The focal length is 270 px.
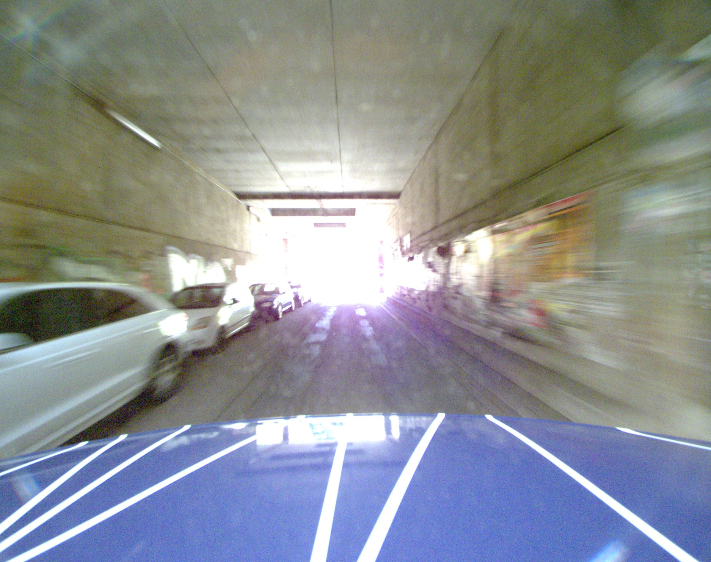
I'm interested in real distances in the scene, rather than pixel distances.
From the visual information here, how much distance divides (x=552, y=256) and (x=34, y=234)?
7.30 meters

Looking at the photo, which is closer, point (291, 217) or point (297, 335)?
point (297, 335)

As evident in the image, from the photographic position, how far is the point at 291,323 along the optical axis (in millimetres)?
9852

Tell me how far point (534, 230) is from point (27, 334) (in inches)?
203

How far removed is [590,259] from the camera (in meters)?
2.60

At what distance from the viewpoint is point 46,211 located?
169 inches

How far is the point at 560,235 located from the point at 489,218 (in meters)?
1.60

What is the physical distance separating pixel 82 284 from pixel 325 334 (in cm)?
532

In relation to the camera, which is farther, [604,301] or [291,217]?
[291,217]

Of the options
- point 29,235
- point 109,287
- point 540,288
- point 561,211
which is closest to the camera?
point 561,211

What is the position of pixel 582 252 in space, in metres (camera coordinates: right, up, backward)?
(2.19, 0.27, -2.65)

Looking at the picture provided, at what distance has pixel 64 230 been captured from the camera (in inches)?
180

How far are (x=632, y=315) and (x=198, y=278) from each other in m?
9.79

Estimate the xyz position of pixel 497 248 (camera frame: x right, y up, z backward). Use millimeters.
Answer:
(2144, 486, -4130)

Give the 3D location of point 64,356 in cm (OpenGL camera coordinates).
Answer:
(-250, -65, -227)

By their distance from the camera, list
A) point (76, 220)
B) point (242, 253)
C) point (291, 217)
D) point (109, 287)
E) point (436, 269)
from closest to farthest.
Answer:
point (76, 220), point (109, 287), point (436, 269), point (242, 253), point (291, 217)

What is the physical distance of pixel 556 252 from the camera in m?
3.00

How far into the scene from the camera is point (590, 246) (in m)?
2.58

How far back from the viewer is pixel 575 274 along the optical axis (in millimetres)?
2759

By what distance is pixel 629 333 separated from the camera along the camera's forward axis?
2.25 metres

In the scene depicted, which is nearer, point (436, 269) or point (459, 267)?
point (459, 267)

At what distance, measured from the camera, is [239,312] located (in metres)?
7.02

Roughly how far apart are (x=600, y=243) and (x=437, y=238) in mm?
4586
